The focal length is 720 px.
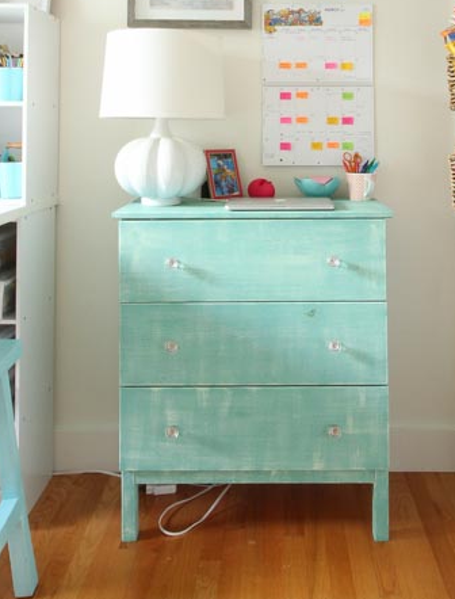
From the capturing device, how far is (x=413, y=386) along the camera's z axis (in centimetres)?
260

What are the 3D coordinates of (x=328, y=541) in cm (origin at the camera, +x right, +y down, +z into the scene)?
(30, 70, 221)

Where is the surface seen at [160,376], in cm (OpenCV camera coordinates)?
(-19, 21, 212)

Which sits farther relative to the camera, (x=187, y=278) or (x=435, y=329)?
(x=435, y=329)

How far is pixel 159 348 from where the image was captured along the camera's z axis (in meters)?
2.11

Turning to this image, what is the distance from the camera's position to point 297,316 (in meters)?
2.08

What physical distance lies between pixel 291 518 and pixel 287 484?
0.75ft

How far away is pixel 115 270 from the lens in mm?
2604

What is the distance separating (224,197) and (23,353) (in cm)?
81

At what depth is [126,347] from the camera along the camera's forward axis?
6.96 feet

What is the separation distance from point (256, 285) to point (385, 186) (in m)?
0.74

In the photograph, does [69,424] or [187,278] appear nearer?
[187,278]

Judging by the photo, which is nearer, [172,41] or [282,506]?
[172,41]

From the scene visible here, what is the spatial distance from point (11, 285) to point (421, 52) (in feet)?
5.23

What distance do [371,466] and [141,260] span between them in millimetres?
890

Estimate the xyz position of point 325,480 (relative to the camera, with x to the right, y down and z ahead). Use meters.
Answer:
(0.29, 0.51, 2.15)

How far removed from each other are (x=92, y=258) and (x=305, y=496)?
110 centimetres

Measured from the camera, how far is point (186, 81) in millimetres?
2078

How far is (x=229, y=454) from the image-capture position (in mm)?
2150

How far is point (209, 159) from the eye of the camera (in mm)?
2457

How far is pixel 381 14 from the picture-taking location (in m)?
2.38
